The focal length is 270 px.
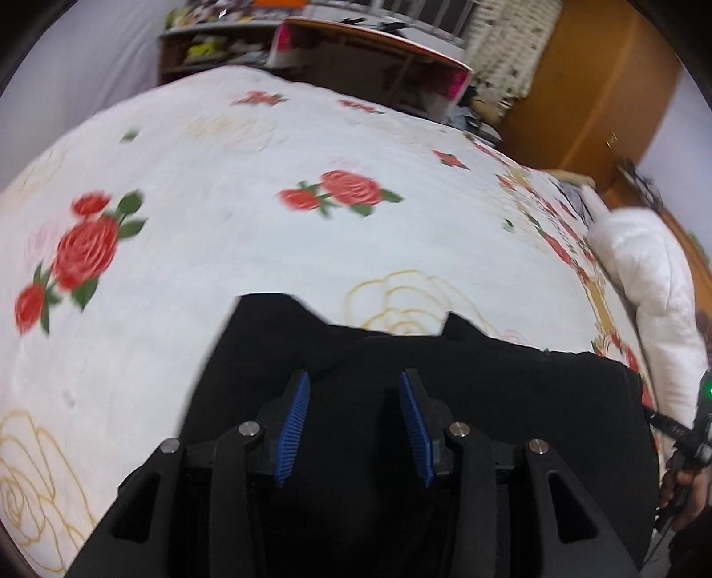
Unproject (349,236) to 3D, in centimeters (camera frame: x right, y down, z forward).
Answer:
(-0.3, -7.2, 28.2)

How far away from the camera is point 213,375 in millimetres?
138

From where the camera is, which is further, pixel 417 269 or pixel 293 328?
pixel 417 269

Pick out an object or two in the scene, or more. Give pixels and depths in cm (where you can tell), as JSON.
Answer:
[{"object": "orange-brown wardrobe", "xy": [592, 84]}, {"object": "wooden desk", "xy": [378, 66]}, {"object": "barred window", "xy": [423, 11]}, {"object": "black garment", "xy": [519, 396]}, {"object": "bed", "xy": [222, 248], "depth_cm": 21.8}]

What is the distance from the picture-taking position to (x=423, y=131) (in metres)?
0.699

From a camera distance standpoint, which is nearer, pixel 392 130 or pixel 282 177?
pixel 282 177

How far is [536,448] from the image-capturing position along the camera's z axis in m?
0.062

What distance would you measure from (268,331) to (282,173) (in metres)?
0.243

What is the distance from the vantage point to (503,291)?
0.316 m

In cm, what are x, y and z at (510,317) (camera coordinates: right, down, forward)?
(19.1, 1.5, 29.1)

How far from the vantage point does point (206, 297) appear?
18.6cm

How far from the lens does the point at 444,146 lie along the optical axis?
2.195 ft

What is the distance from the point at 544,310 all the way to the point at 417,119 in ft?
2.718

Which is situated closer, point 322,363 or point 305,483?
point 305,483

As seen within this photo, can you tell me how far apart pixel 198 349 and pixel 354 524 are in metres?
0.143

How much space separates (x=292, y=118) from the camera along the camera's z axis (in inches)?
17.97

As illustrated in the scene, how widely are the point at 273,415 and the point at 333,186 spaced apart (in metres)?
0.313

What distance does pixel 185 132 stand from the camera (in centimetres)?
31.4
